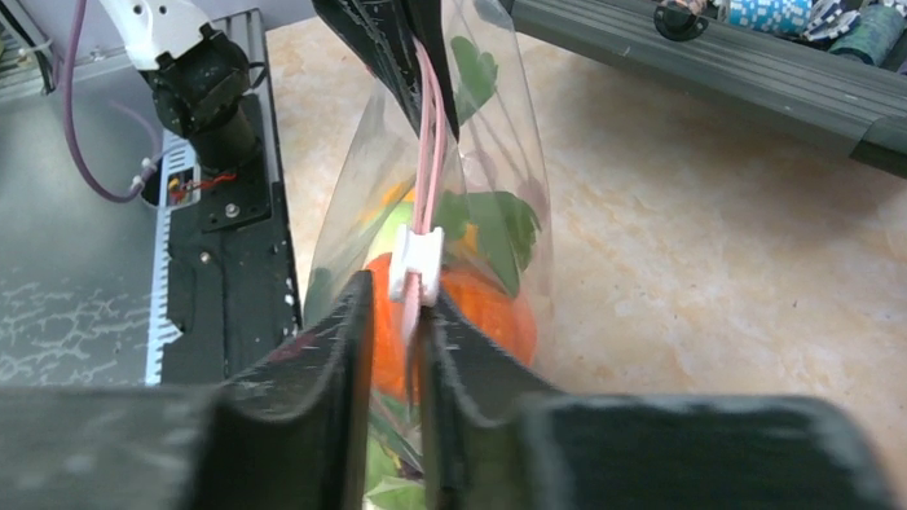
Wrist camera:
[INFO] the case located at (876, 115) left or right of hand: Right.
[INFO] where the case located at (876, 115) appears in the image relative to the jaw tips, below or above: Above.
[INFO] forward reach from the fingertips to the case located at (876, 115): 0.142 metres.
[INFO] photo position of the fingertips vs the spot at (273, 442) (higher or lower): Higher.
